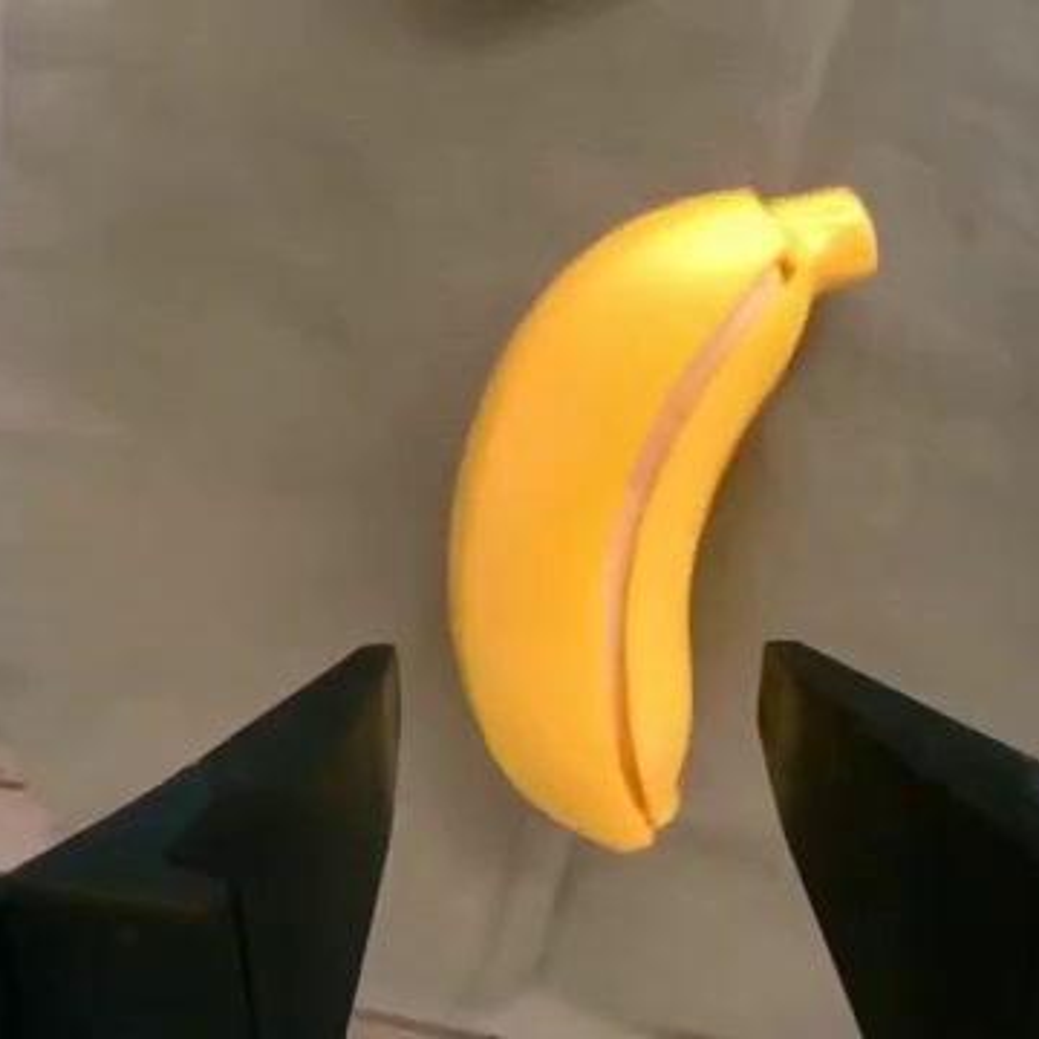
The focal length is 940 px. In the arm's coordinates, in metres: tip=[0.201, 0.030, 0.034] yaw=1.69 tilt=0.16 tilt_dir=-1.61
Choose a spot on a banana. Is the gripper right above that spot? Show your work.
Banana: at (653, 342)
Spot straight below the gripper: (601, 612)
Error right in the picture ≈ 0.005 m
Error up in the picture ≈ 0.036 m
Picture right, in the arm's axes = (cos(yaw), sin(yaw)) = (cos(1.69), sin(1.69)) = (-0.119, 0.993)
Picture up, in the arm's axes = (-sin(yaw), cos(yaw)) = (-0.993, -0.119)
Move = error right × picture right + error up × picture up = 0.005 × (-0.119, 0.993) + 0.036 × (-0.993, -0.119) = (-0.036, 0.001) m
New position = tip + move = (0.201, 0.030) + (-0.036, 0.001) = (0.165, 0.031) m
Distance to move = √((-0.036)² + 0.001²) = 0.036 m
Lined up (within 0.02 m)? 0.036 ≥ 0.02, so no
